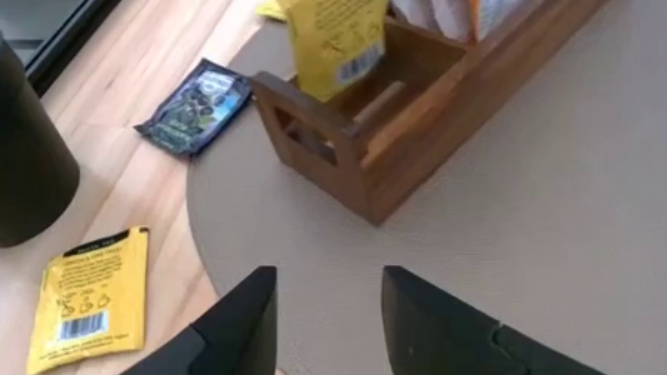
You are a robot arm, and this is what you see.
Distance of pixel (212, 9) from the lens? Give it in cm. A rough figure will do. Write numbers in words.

forty-one centimetres

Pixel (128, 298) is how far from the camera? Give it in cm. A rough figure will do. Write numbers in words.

twenty-four centimetres

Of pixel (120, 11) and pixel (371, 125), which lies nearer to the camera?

pixel (371, 125)

